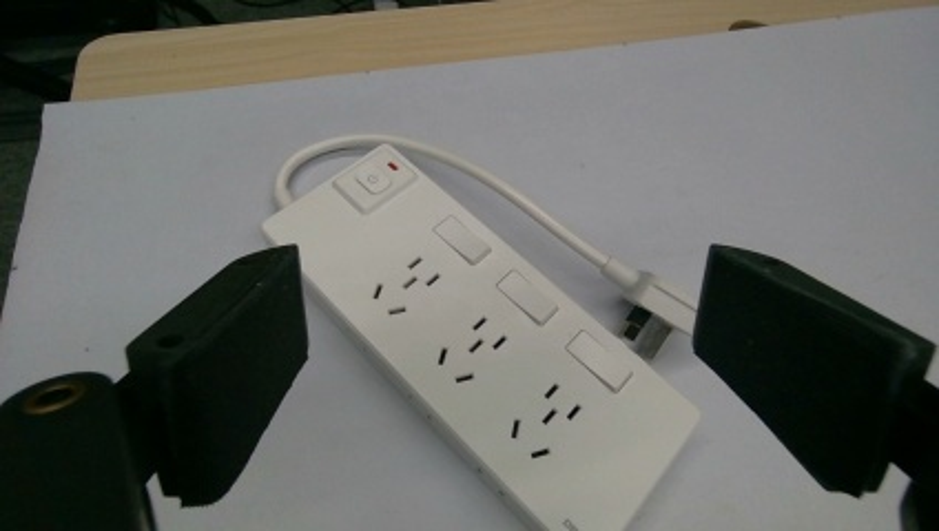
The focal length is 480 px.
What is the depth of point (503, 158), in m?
0.305
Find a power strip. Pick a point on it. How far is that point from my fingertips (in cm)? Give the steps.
Where the fingertips would meet: pixel (512, 274), depth ~ 11.2 cm
Power strip: pixel (568, 425), depth ~ 20.3 cm
Forward = object depth - fingertip depth = 20.3 - 11.2 = 9.1 cm
Right of the fingertips ~ 3.2 cm
Down from the fingertips ~ 6.6 cm
Straight-line distance = sqrt(forward**2 + right**2 + down**2) = sqrt(9.1**2 + 3.2**2 + 6.6**2) = 11.7 cm
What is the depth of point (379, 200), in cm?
25.1
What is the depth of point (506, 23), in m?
0.405
